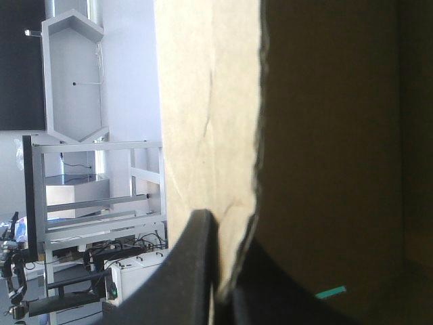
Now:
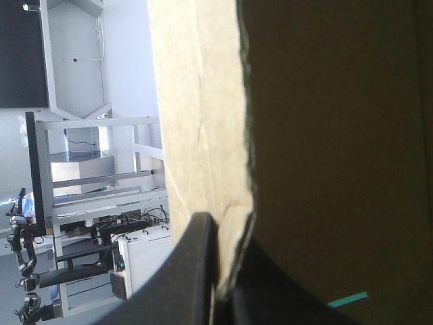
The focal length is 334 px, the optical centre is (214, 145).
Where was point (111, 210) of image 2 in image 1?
[105, 235]
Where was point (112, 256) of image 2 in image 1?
[105, 284]
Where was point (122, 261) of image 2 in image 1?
[115, 289]
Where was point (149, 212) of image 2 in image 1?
[144, 238]
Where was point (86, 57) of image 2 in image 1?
[85, 82]
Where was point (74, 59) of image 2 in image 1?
[74, 83]
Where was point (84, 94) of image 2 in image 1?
[82, 117]
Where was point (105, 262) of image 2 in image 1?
[97, 289]
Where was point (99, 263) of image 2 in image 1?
[91, 291]
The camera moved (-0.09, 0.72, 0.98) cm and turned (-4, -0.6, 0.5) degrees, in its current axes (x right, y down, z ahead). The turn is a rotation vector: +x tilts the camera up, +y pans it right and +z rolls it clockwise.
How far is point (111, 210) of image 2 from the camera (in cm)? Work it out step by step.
In image 1: (105, 235)
Lens distortion: small
Without the rotation = (105, 235) rotated by (4, 0.6, -0.5) degrees = (111, 211)
Shift in y = 211 - 210 = 1 px, too small to triangulate
Depth by eye ≈ 336.0 cm
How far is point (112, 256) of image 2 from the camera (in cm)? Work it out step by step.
In image 1: (105, 284)
Lens distortion: small
Without the rotation = (105, 284) rotated by (4, 0.6, -0.5) degrees = (113, 258)
Shift in y = 258 - 256 = 2 px, too small to triangulate
Depth by eye ≈ 308.6 cm
